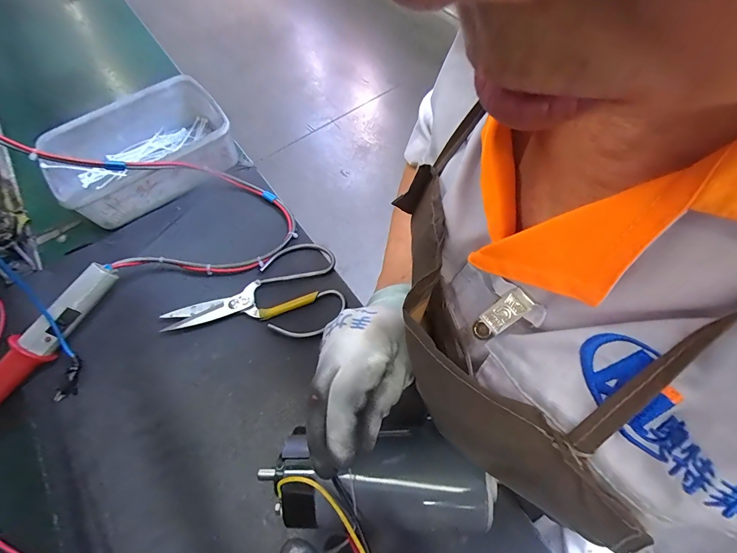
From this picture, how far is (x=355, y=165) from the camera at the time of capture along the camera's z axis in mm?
1503

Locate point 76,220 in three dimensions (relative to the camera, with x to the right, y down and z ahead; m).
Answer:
(-0.408, -0.078, 0.485)

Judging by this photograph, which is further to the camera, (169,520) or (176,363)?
(176,363)

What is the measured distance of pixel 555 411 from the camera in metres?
0.143

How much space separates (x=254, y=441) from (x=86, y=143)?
48.1 cm

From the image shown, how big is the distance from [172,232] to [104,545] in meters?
0.336

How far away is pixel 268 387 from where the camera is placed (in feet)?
1.185

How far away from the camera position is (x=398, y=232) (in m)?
0.350

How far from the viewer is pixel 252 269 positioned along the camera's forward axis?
42.3 cm

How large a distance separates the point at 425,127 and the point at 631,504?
1.113 ft

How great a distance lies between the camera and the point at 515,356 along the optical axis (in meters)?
0.158

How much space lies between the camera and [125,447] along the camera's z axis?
0.340 metres

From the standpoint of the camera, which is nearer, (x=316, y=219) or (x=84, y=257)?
(x=84, y=257)

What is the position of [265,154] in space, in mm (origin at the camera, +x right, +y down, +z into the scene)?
(-484, -572, 1629)

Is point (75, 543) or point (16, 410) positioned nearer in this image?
point (75, 543)

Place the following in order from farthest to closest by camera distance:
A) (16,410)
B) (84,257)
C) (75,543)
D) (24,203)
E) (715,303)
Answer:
1. (24,203)
2. (84,257)
3. (16,410)
4. (75,543)
5. (715,303)

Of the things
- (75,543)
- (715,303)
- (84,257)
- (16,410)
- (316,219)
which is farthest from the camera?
(316,219)

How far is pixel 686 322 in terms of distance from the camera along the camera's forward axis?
0.110 meters

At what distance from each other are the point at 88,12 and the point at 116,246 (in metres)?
0.928

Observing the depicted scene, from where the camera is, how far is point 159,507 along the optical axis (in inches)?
12.44

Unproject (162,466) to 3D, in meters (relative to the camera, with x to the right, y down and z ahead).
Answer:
(-0.196, 0.181, 0.331)

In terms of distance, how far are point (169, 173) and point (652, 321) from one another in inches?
19.54

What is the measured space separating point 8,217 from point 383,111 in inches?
58.45
